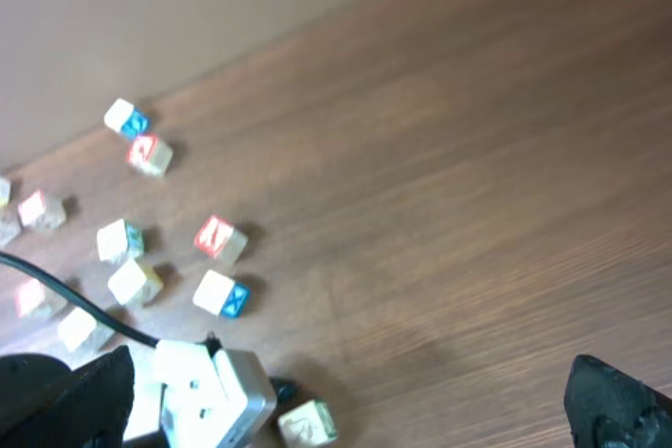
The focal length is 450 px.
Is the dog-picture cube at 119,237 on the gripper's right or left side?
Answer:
left
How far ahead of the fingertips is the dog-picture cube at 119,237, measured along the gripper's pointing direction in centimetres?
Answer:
31.5 centimetres
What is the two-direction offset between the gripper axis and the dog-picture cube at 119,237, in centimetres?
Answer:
left: 22.8 centimetres; down: 13.5 centimetres
